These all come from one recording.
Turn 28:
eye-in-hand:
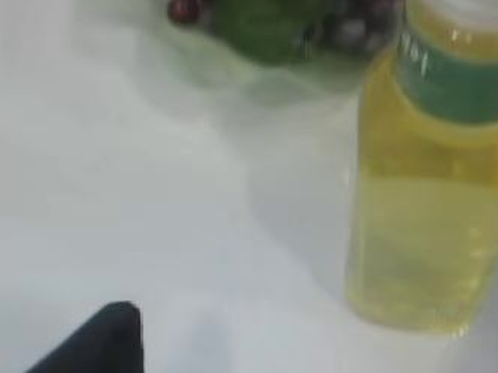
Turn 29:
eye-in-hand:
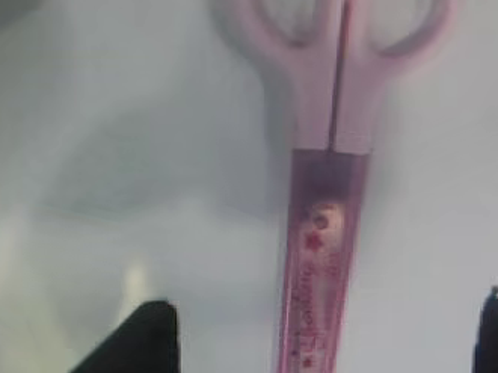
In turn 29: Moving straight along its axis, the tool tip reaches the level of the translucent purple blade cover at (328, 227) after 6.4 centimetres.
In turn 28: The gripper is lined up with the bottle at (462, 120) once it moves 3.9 centimetres to the right and 0.7 centimetres up.
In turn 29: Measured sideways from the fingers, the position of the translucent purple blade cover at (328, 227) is 0.1 centimetres to the right.
